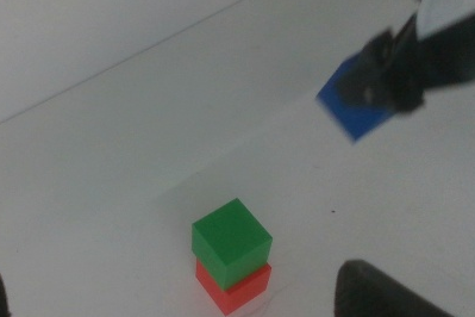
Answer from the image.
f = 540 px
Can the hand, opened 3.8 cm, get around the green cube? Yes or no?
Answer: no
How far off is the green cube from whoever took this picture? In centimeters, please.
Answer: around 45.0 cm
